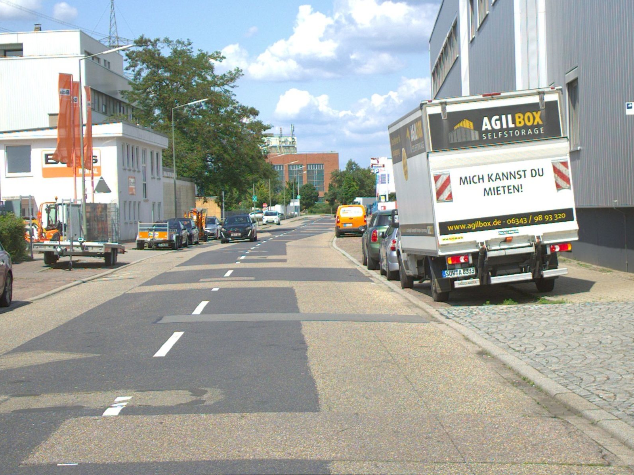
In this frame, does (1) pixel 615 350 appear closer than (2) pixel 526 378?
No

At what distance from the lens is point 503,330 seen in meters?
17.1

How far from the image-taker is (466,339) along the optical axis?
1664cm

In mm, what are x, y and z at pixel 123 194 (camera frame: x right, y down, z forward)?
(-10069, -2226, 70374)

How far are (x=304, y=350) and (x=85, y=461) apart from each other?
6534 millimetres

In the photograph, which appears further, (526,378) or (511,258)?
(511,258)

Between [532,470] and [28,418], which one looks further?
[28,418]

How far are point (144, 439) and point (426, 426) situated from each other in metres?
2.00

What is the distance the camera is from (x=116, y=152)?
2769 inches

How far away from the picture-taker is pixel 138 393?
11.6 m

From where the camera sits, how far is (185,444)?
888 centimetres

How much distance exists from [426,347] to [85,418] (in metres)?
6.04

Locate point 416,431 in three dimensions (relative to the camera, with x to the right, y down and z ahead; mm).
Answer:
(690, 1339, 9442)

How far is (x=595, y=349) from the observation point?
1417 centimetres

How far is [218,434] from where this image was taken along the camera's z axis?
366 inches

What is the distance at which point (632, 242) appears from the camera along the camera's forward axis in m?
26.7

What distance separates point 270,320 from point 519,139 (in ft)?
17.5

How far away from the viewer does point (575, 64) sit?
1269 inches

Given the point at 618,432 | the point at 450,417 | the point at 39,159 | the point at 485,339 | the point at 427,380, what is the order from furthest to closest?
the point at 39,159
the point at 485,339
the point at 427,380
the point at 450,417
the point at 618,432

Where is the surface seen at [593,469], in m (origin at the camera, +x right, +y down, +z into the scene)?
(1.69, 1.40, 8.29)

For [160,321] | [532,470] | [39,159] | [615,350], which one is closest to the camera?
[532,470]

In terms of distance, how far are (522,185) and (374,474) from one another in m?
13.9

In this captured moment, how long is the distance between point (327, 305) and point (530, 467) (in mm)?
14024
